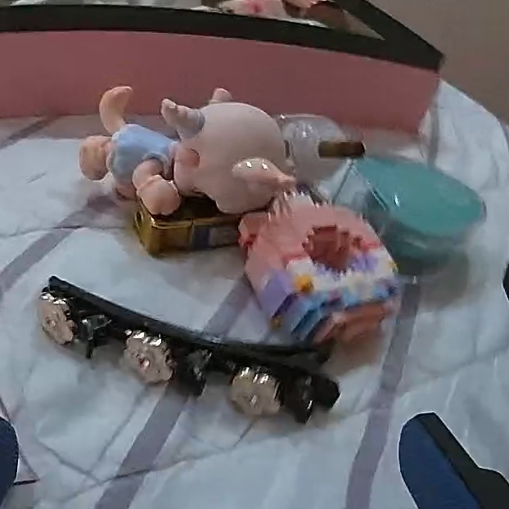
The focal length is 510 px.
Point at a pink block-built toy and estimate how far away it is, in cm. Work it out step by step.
Location: (322, 270)
Opposite edges: (273, 204), (361, 332)
Apparent size = √((361 − 273)² + (332 − 204)²) = 155 px
Real size ≈ 5.3 cm
Distance = focal length × real size ÷ apparent size = 510 × 5.3 ÷ 155 = 17.4 cm
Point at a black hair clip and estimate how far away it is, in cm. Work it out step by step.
Location: (185, 344)
Opposite edges: (38, 318), (339, 394)
Apparent size = √((339 − 38)² + (394 − 318)²) = 310 px
Real size ≈ 9.3 cm
Distance = focal length × real size ÷ apparent size = 510 × 9.3 ÷ 310 = 15.3 cm
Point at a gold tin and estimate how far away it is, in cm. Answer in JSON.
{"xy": [187, 229], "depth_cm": 18.2}
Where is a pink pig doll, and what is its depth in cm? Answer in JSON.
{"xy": [191, 149], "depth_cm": 16.9}
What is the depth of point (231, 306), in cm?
16.9
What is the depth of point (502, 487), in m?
0.076
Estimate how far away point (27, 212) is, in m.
0.184
